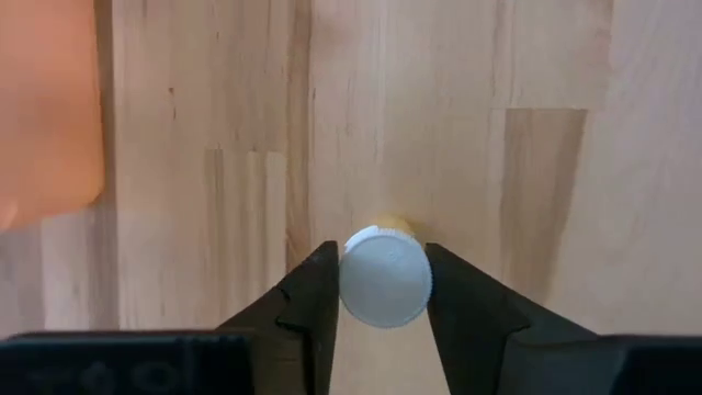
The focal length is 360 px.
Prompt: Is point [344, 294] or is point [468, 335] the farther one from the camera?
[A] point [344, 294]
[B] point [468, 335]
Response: [A]

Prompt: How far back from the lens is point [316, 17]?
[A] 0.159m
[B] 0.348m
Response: [A]

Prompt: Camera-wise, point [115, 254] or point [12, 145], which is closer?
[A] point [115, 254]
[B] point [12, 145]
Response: [B]

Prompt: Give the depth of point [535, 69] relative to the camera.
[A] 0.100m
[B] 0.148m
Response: [B]

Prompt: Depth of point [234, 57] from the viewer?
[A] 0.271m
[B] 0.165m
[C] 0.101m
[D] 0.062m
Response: [B]

